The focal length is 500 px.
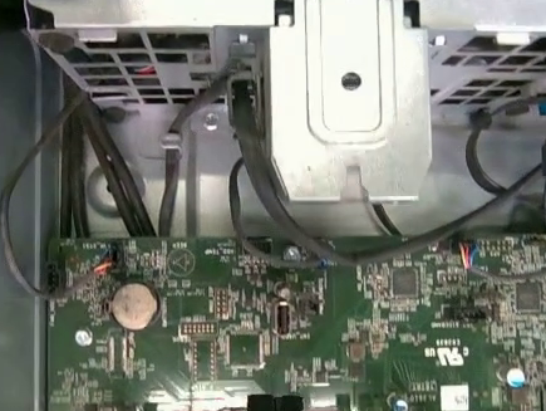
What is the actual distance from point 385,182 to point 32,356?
16.3 centimetres

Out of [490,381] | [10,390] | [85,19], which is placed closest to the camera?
[85,19]

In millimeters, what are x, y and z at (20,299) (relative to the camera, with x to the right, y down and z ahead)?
(-102, 38, 193)

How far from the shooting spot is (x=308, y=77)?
15.0cm

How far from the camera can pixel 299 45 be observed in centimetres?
15.1

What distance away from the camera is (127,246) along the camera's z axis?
0.726ft

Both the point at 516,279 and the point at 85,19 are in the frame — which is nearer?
the point at 85,19

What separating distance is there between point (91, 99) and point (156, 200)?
55 millimetres

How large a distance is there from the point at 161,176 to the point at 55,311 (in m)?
0.079

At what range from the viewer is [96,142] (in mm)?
230

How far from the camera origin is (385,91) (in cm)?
15.2

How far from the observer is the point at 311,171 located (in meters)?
0.148

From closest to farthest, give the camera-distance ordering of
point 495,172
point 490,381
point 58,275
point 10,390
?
point 10,390, point 58,275, point 490,381, point 495,172

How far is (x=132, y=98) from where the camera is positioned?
22.2cm

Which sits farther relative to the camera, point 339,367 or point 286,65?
point 339,367

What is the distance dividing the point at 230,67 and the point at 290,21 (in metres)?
0.036

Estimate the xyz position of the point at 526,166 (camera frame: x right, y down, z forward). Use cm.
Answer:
(12.6, -1.9, 25.6)

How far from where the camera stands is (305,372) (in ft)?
0.735

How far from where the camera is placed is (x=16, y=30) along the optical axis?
7.43 inches

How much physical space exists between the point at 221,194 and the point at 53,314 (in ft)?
0.311

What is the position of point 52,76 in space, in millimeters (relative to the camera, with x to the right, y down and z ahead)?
(-101, -59, 222)

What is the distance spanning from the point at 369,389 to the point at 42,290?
0.499 ft

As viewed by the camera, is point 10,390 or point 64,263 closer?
point 10,390
